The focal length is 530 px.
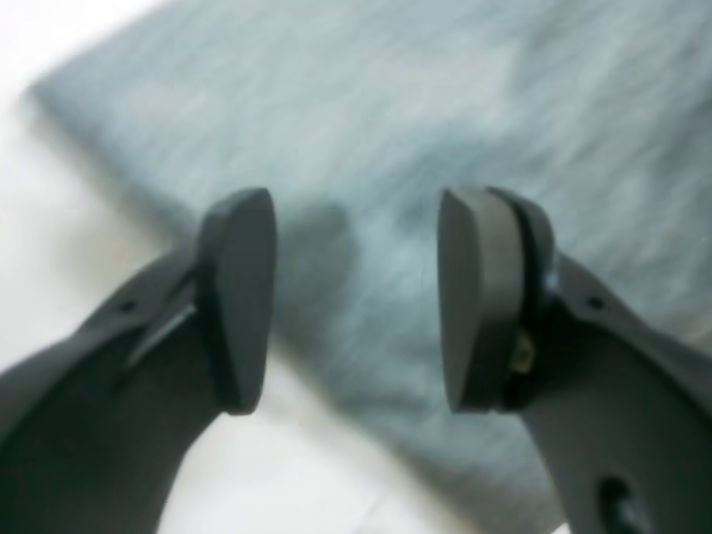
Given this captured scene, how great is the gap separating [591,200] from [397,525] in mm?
145

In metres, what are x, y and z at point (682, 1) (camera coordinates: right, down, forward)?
(0.134, -0.109, 0.207)

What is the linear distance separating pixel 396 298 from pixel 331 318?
0.025 meters

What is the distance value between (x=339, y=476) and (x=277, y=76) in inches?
6.03

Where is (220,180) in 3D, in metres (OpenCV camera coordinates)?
(-0.050, -0.032, 0.194)

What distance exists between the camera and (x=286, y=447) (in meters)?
0.198

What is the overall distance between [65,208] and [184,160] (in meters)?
0.046

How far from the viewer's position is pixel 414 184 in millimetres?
199

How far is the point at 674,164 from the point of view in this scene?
0.204 meters

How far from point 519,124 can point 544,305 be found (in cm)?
14.0

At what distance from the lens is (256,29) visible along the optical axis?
202mm

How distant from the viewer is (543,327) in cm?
8.6

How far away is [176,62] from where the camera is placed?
0.198m

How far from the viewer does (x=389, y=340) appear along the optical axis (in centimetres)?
19.6

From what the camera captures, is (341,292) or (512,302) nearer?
(512,302)

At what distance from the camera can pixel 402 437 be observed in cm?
19.7

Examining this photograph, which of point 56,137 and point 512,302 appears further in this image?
point 56,137

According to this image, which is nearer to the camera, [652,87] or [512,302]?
[512,302]

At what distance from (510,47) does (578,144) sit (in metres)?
0.048

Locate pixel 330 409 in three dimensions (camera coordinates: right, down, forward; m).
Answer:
(-0.009, 0.053, 0.199)

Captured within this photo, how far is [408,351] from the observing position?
0.645 feet
